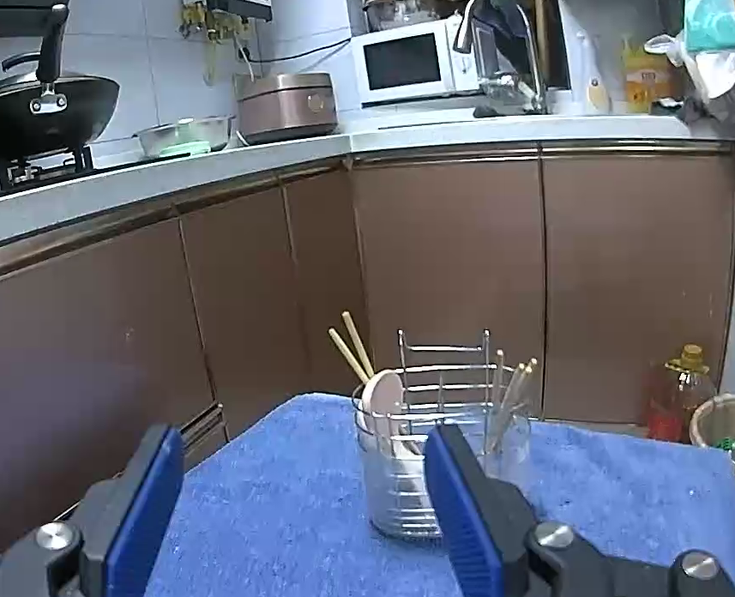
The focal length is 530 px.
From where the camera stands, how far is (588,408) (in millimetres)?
1178

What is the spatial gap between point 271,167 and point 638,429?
1.022 metres

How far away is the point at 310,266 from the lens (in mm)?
1067

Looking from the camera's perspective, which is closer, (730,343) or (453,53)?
(730,343)

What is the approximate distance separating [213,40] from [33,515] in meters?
1.530

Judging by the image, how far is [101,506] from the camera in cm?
7.9

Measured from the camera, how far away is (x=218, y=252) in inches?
31.18

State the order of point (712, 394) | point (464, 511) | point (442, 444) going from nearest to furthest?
point (464, 511) < point (442, 444) < point (712, 394)

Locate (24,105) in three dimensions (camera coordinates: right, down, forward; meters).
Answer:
(-0.511, -0.296, 0.633)

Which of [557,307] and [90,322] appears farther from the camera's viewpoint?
[557,307]

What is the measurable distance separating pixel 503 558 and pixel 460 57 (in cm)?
163.6

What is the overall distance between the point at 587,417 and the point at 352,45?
4.457ft

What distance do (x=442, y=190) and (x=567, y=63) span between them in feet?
2.290

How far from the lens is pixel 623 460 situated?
49.1 centimetres

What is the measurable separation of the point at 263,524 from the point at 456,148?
89.6 cm

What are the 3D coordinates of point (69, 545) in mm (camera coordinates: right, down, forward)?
(-45, 39, 66)

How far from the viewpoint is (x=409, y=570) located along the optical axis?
0.396 m

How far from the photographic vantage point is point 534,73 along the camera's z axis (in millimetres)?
1348

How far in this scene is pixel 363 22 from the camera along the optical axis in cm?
166.6

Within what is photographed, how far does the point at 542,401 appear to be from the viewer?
122.3 cm

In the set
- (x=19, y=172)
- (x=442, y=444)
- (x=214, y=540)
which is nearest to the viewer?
(x=442, y=444)

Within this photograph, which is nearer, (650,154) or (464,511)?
(464,511)

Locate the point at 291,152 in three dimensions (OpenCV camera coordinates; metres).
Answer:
(-0.141, -0.278, 0.964)
